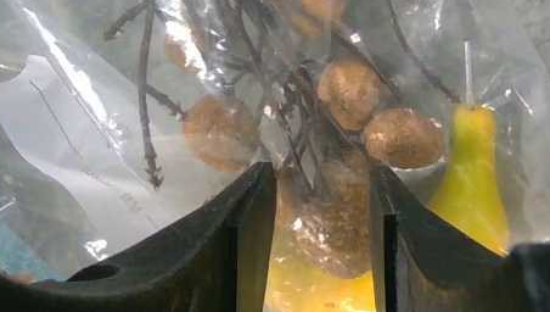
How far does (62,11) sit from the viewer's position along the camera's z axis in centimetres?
20.9

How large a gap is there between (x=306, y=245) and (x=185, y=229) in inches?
2.77

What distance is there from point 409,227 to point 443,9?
82 mm

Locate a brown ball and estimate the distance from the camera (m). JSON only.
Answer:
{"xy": [336, 224], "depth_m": 0.162}

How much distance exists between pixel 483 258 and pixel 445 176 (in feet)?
0.267

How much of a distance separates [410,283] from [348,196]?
85 mm

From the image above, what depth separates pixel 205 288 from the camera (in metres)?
0.087

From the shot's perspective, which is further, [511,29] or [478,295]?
[511,29]

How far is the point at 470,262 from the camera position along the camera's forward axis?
7.6 centimetres

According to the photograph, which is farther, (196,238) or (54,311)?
(196,238)

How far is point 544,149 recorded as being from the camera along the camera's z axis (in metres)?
0.160

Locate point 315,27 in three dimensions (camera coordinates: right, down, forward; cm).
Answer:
(1.3, -4.0, 16.2)

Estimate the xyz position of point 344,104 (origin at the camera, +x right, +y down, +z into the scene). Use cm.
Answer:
(2.1, -1.6, 15.7)

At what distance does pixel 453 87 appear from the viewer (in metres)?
0.158

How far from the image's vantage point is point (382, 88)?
159mm

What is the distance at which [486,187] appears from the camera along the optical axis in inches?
6.28

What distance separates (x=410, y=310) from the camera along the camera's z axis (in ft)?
0.249

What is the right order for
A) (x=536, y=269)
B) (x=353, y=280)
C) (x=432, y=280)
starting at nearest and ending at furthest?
1. (x=536, y=269)
2. (x=432, y=280)
3. (x=353, y=280)
